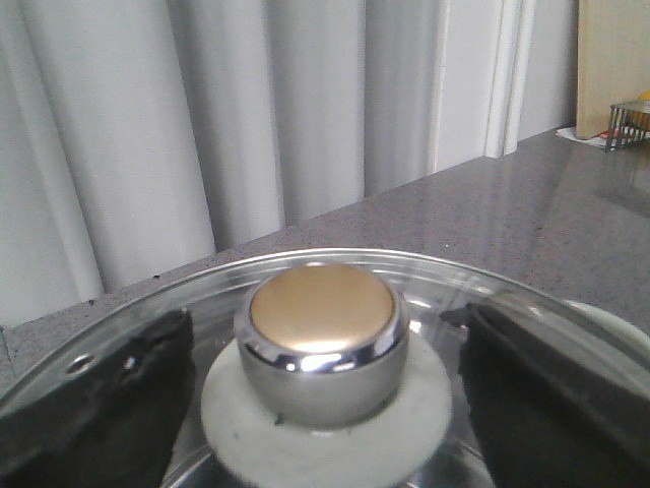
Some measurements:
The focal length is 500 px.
What's the camera depth reading for point (515, 279)?
Answer:
about 19.1 inches
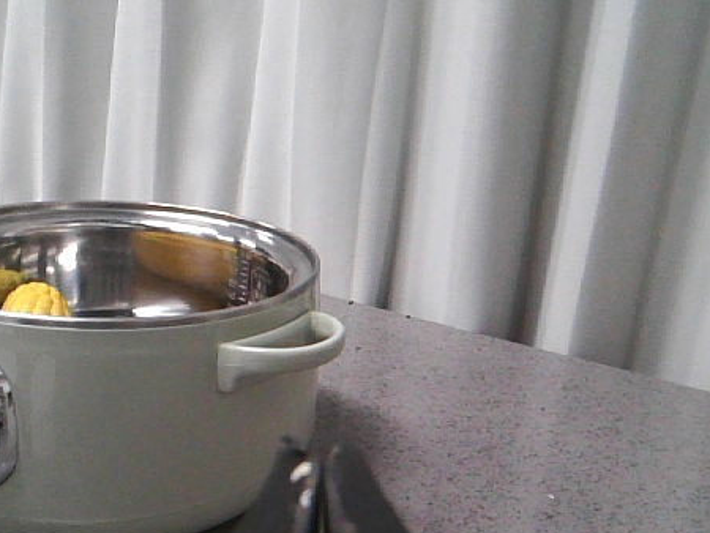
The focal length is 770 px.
What's the camera depth reading for point (412, 190)?
Answer:
about 29.9 inches
